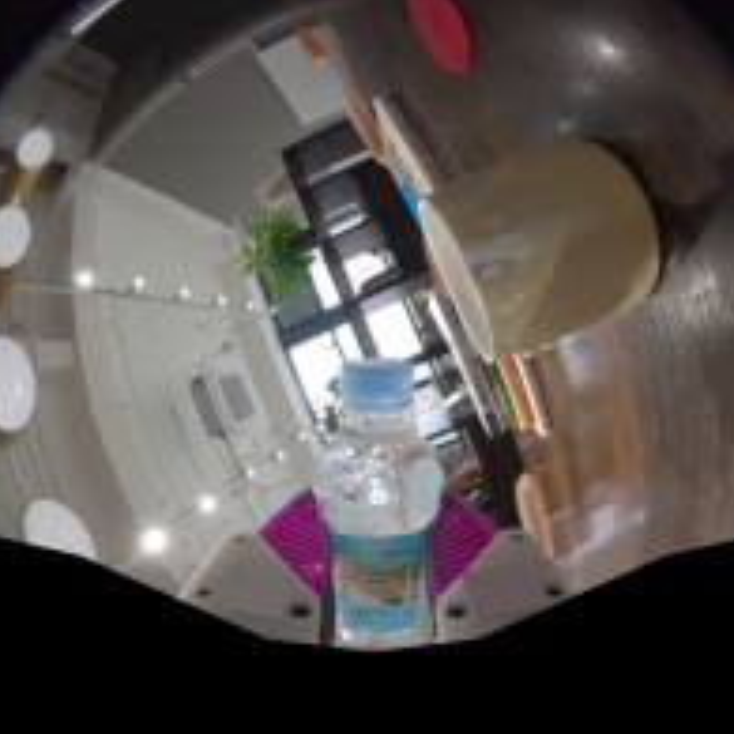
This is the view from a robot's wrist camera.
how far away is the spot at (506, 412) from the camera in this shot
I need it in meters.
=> 0.449 m
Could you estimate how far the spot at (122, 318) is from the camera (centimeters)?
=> 335.7 cm
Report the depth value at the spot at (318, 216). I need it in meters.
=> 1.809 m
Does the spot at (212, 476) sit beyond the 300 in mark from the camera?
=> no
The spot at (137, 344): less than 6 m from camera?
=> yes
